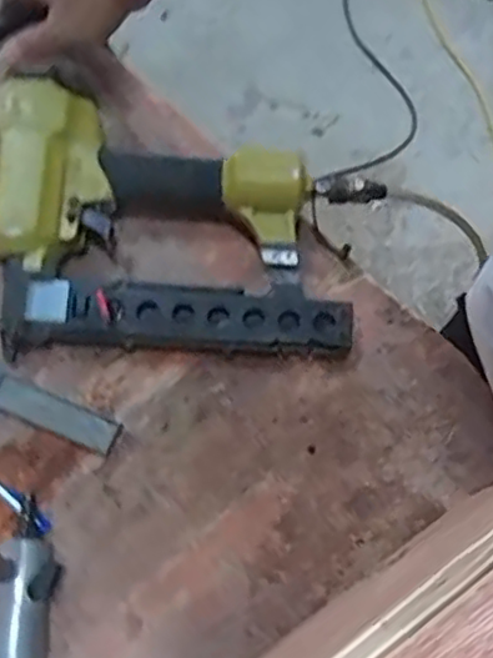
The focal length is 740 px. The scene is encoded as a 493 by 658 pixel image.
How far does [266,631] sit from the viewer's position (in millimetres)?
545

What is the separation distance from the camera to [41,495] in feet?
1.953

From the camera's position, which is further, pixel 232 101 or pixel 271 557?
pixel 232 101

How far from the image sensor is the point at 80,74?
694 mm

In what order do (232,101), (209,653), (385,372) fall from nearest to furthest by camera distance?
(209,653)
(385,372)
(232,101)

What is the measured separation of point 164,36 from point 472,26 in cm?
63.7

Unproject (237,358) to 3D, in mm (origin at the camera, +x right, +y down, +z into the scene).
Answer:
(-6, 26, 611)

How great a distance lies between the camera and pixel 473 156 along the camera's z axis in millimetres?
1530

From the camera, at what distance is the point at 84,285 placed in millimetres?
628

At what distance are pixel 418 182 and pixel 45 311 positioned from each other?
3.533ft

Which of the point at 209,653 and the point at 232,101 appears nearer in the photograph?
the point at 209,653

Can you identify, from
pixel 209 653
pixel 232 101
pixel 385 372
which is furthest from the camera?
pixel 232 101

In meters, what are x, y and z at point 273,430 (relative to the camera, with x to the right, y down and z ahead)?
(0.023, 0.083, 0.598)

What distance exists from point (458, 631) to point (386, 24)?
1.576 meters

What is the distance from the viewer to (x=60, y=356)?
2.080 ft

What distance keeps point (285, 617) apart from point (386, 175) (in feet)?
3.698

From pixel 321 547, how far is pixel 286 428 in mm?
99

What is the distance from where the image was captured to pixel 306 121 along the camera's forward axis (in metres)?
1.586

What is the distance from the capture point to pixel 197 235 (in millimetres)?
661

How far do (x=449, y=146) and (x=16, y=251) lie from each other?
114.2 centimetres

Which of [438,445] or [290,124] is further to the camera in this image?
[290,124]

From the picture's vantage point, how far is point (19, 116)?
63.7cm

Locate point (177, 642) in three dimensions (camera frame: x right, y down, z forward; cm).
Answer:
(-5.2, 23.9, 54.4)
